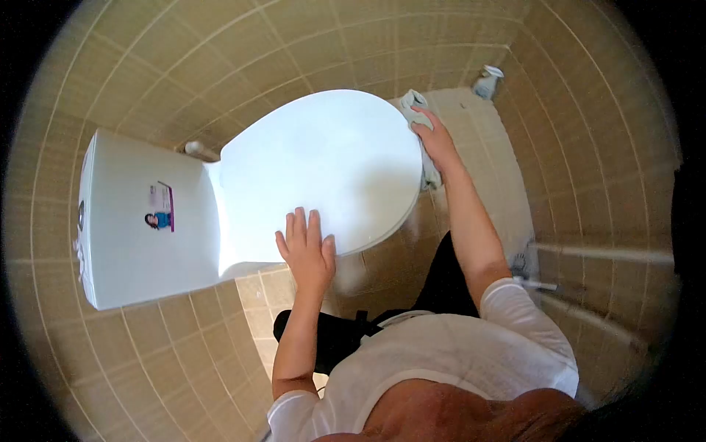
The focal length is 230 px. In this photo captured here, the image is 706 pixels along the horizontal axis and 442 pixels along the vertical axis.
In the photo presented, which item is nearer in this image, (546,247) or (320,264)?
(320,264)

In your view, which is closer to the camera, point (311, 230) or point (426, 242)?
point (311, 230)

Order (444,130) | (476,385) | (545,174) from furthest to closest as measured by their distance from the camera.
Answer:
(545,174) > (444,130) > (476,385)

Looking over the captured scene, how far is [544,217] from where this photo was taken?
608 millimetres

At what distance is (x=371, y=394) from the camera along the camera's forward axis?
0.725ft

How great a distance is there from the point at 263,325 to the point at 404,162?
89.4cm

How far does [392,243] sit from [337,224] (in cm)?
43.5

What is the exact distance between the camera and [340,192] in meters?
0.417

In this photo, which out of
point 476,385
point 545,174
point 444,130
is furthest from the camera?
point 545,174

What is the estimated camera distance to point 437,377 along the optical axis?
0.199m

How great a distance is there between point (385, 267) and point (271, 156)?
1.869 ft

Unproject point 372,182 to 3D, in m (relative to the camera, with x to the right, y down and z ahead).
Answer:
(0.051, -0.072, 0.410)

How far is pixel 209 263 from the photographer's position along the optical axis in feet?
1.641

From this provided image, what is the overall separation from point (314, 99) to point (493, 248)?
0.453 m

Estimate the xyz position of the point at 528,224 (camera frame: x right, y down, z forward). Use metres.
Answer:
(0.766, 0.013, 0.713)

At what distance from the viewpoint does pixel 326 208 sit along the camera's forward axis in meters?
0.422

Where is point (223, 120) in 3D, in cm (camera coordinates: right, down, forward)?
(-43.1, -35.7, 65.6)

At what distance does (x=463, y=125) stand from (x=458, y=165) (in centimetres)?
61.0

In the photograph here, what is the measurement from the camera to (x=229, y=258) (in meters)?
0.492

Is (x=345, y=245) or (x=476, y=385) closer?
(x=476, y=385)

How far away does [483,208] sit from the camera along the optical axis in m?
0.344

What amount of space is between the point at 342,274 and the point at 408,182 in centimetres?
53.9

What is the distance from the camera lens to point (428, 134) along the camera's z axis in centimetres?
37.4
